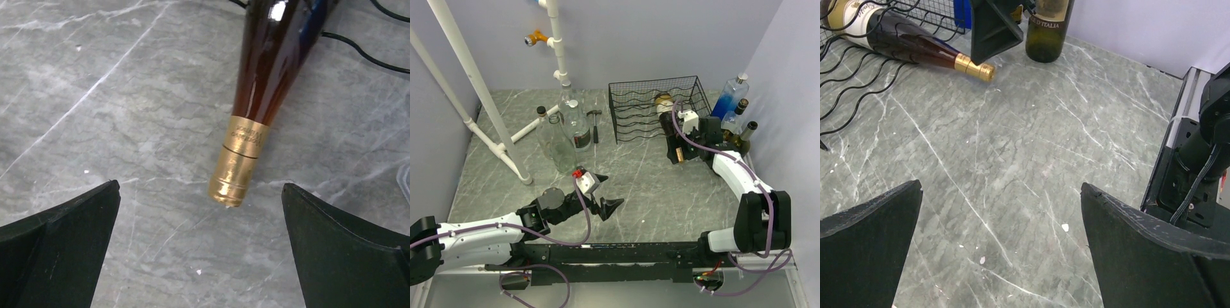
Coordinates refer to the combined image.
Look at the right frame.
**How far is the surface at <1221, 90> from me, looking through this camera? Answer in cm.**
32.3 centimeters

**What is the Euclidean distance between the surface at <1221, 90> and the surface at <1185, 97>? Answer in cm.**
23.7 centimeters

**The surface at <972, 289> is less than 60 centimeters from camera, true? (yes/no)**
yes

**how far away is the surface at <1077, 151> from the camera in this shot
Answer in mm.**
418 millimeters

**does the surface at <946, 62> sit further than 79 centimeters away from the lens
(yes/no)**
no

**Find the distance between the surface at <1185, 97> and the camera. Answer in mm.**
542 millimeters

